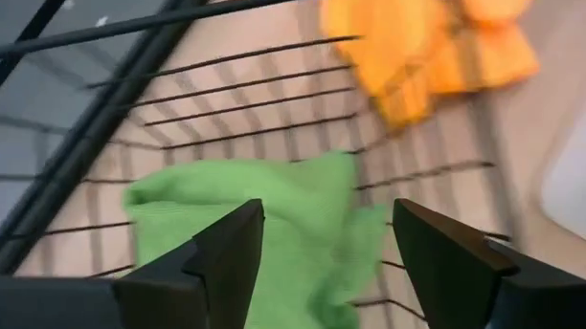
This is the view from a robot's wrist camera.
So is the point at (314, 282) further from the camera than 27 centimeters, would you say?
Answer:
No
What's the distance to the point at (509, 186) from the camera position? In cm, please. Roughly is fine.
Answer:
The depth is 23 centimeters.
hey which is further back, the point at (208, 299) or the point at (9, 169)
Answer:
The more distant is the point at (9, 169).
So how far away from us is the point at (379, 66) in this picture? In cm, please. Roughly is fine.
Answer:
It's about 23 centimeters away.
